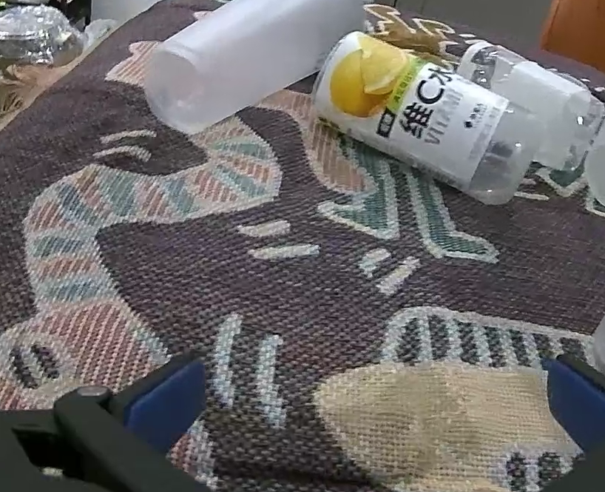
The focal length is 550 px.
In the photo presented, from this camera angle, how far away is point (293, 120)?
0.336m

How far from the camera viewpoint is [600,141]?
0.323 meters

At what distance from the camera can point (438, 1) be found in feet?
5.392

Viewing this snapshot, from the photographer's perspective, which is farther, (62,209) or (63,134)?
(63,134)

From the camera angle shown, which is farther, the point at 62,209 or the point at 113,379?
the point at 62,209

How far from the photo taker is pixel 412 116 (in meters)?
0.286

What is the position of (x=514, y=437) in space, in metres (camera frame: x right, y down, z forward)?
(0.079, 0.074, 0.191)

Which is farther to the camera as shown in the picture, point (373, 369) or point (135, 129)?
point (135, 129)

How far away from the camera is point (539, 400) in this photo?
0.206 metres

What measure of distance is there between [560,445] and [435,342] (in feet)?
0.222

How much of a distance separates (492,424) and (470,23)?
69.25 inches

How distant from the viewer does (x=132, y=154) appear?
283 millimetres

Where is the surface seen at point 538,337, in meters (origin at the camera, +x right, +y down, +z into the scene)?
(0.108, 0.043, 0.235)

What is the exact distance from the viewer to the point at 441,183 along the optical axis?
318mm

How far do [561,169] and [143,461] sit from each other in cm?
35.1

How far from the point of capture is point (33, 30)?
44.63 inches

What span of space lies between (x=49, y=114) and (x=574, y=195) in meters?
0.342

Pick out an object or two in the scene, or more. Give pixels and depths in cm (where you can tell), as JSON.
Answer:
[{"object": "clear bottle", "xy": [540, 105]}, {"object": "lemon-label bottle", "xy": [421, 112], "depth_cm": 28.4}]
